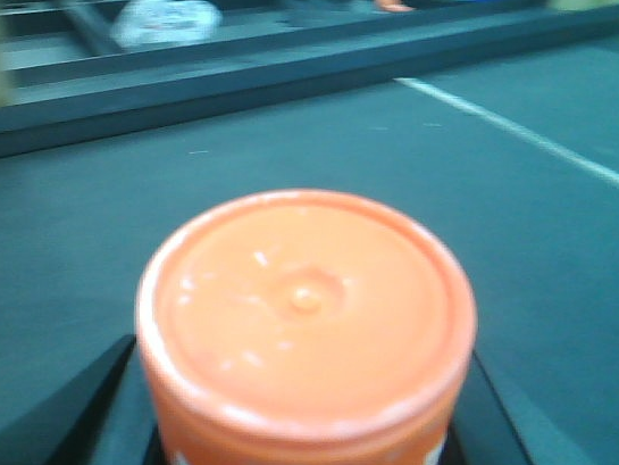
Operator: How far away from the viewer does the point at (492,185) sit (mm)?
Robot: It's 810 millimeters away.
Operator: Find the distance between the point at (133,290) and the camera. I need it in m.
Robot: 0.606 meters from the camera.
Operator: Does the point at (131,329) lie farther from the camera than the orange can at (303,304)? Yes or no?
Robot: yes
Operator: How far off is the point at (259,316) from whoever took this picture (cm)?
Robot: The point at (259,316) sits about 9.5 centimeters away.
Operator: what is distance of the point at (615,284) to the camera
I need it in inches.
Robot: 25.3 inches, roughly.
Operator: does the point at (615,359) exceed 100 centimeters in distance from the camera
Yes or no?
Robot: no
